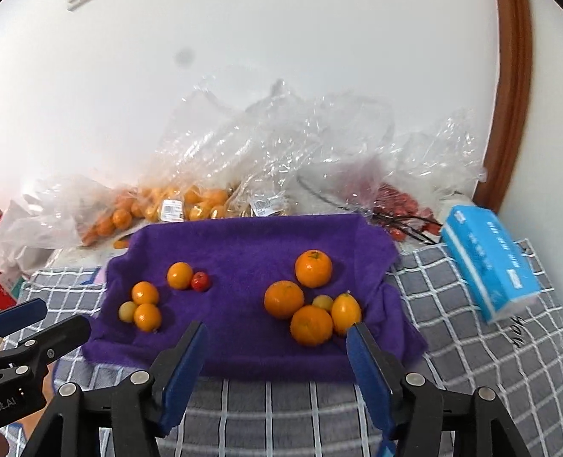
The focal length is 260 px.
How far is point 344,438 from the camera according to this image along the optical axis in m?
0.166

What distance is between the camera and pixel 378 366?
0.075 meters

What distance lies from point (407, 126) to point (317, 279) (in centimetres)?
34.4

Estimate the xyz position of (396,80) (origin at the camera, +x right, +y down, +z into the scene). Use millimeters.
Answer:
(197, -264, 376)

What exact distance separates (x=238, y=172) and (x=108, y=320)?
28.5cm

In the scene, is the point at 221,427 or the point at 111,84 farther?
the point at 111,84

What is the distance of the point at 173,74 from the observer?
368mm

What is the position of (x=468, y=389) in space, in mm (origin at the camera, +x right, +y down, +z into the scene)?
(187, 150, 173)

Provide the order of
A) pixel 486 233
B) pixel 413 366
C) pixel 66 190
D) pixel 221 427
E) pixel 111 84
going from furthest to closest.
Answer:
pixel 111 84, pixel 66 190, pixel 486 233, pixel 413 366, pixel 221 427

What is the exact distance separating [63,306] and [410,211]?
0.564 metres

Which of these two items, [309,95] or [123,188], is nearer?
[309,95]

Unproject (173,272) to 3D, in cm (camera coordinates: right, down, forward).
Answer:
(-13.2, 5.1, 30.1)

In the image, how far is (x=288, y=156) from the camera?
348 millimetres

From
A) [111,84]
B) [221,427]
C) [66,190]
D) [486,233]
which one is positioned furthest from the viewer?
[111,84]

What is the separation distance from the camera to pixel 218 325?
267 mm

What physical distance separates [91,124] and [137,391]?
551mm

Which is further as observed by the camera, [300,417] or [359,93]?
[359,93]

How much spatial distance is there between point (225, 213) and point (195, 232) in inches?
2.26

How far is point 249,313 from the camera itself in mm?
278

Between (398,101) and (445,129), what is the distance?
100mm

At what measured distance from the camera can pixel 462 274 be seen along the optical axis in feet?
0.917

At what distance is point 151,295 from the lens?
0.279m

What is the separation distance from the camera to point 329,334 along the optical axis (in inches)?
9.17
